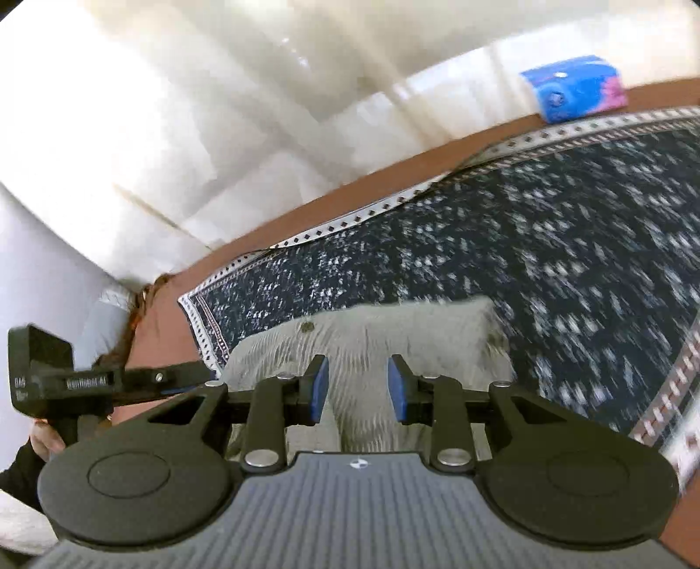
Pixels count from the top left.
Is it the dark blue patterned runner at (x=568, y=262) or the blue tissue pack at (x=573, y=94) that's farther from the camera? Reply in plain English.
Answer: My answer is the blue tissue pack.
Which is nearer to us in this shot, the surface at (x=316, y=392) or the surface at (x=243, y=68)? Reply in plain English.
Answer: Looks like the surface at (x=316, y=392).
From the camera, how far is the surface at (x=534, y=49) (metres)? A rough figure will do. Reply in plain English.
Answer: 0.32 m from the camera.
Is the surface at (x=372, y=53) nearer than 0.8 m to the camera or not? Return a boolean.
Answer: True
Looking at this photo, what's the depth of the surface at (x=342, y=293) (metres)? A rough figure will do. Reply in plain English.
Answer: About 0.36 m.
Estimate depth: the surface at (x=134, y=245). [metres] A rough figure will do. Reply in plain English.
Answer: 0.80 m, roughly.
